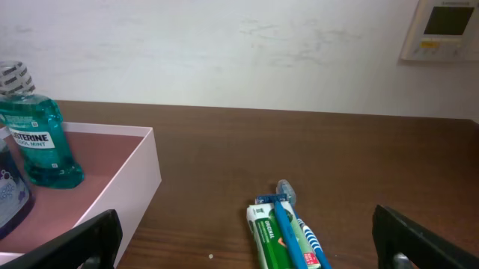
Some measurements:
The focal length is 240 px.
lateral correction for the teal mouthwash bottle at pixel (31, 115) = left
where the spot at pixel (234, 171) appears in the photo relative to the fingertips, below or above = above
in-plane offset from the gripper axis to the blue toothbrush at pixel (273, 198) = right 45 millimetres; down 131 millimetres
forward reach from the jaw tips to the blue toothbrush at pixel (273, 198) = 175 millimetres
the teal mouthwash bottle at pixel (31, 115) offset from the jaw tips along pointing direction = 195 millimetres
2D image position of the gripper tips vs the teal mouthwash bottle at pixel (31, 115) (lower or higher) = lower
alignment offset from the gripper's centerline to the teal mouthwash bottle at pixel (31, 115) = left 246 millimetres; down 27 millimetres
